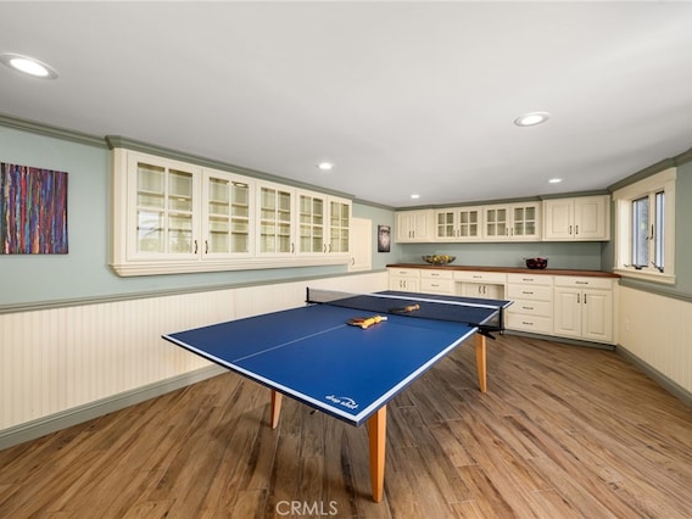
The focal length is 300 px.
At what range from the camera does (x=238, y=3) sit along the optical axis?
3.55 feet

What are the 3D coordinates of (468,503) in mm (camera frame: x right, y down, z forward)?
(642, 1274, 1551)

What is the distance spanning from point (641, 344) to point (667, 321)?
64 cm

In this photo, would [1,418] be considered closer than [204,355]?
No

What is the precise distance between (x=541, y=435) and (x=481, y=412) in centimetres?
44

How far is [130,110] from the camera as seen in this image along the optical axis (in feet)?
6.38

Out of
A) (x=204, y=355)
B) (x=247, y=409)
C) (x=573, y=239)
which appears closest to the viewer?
(x=204, y=355)

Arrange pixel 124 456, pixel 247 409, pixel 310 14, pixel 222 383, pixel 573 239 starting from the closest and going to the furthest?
pixel 310 14 < pixel 124 456 < pixel 247 409 < pixel 222 383 < pixel 573 239

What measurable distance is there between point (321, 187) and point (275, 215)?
0.87m

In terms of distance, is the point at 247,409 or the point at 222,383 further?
the point at 222,383

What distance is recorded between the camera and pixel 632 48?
1.24 meters

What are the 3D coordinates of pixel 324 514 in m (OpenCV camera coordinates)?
(-0.10, 1.27, 1.50)

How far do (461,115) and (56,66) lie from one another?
7.13 ft

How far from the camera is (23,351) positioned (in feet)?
6.98

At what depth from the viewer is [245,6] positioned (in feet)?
3.58

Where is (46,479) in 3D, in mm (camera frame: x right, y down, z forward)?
(-1735, 1279, 1794)

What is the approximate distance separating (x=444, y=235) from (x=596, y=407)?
12.0 feet

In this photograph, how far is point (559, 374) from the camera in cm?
316

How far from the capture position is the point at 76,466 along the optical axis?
6.24ft

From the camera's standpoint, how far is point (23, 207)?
213 cm

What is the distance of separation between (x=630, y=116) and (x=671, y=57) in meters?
0.71

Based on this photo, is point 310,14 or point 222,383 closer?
point 310,14

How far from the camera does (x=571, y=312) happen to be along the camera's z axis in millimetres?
4151
